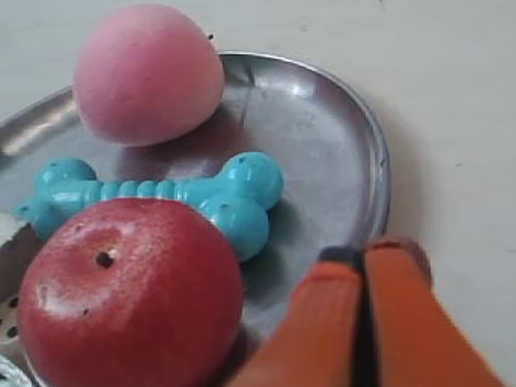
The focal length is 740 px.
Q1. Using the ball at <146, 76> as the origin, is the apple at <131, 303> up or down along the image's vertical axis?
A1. down

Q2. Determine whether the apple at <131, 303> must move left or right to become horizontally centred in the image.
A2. right

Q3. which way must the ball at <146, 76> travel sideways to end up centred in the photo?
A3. right

